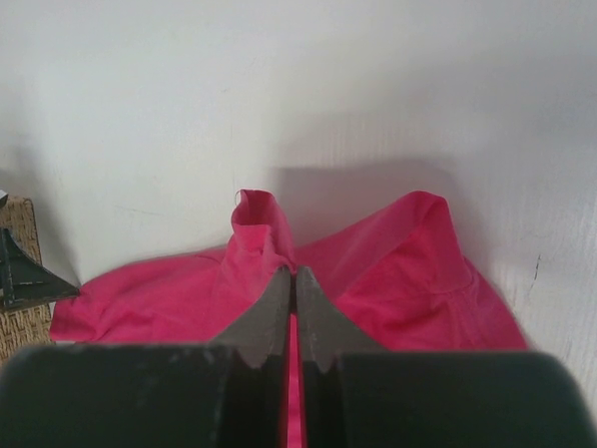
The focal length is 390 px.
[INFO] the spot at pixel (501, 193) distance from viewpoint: 22 centimetres.
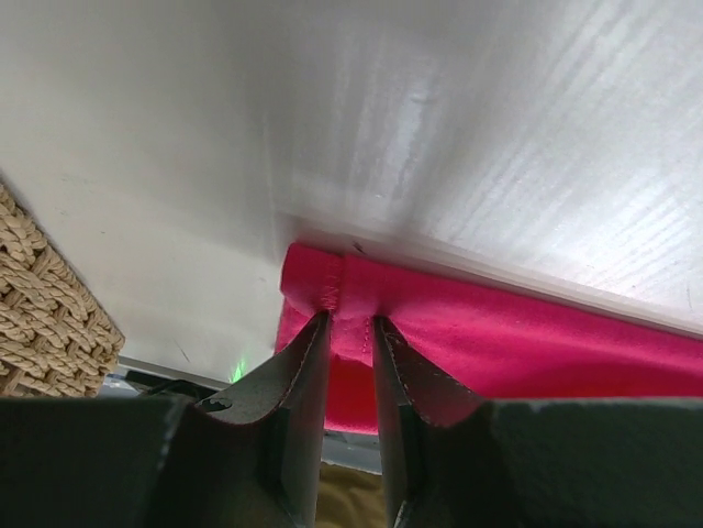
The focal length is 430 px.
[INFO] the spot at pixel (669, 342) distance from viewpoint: 13 centimetres.
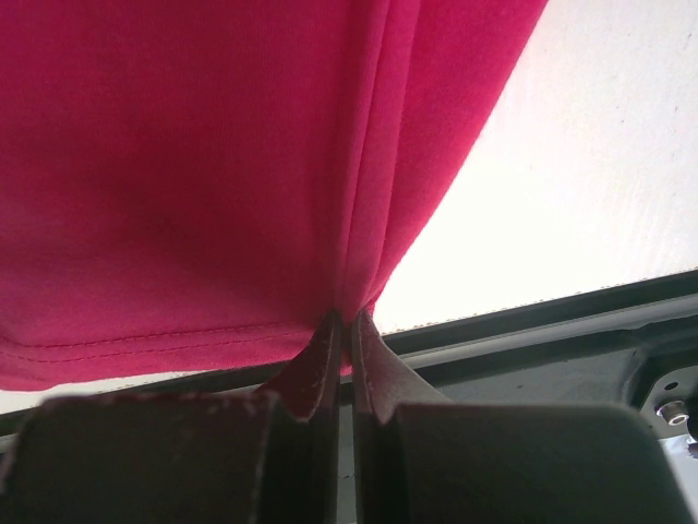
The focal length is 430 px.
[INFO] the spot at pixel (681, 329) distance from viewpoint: 19 centimetres.
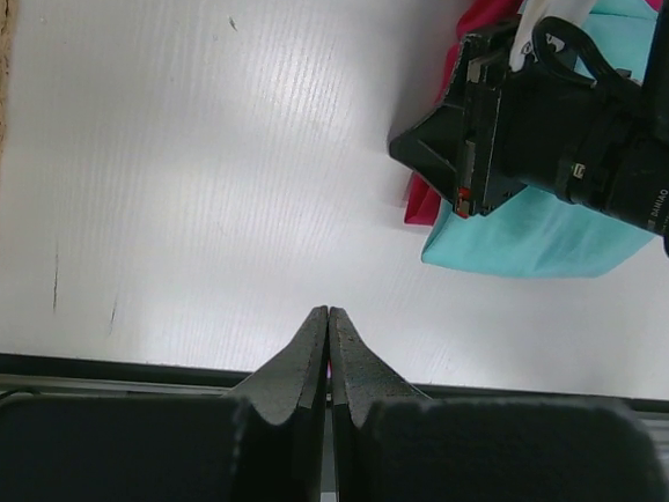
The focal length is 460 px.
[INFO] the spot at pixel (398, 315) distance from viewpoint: 41 centimetres.
